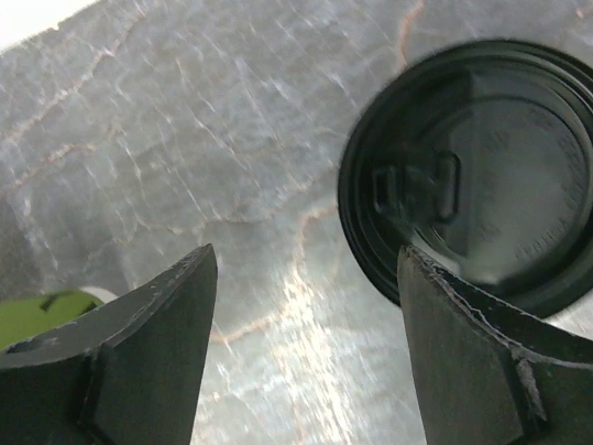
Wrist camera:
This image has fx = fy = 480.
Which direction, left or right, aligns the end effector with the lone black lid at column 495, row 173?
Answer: Right
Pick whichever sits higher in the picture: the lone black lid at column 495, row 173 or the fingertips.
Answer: The lone black lid at column 495, row 173
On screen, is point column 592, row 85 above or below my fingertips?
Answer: Above
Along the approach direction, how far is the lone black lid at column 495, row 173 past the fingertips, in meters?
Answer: 0.026 meters
